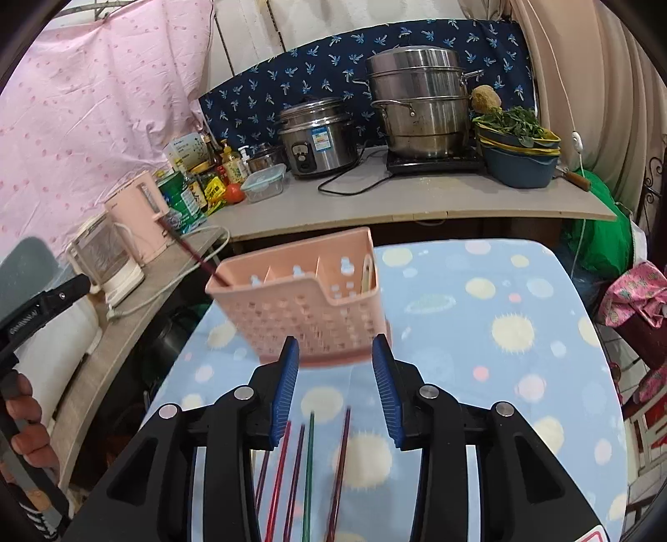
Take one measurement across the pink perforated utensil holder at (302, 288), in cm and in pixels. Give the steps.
Real size ~ 15.2 cm
Opposite edges: (284, 244), (310, 363)
Apparent size = sqrt((310 - 284)**2 + (363 - 244)**2) = 122 px
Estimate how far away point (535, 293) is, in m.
0.303
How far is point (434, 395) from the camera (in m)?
0.074
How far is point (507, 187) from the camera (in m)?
0.512
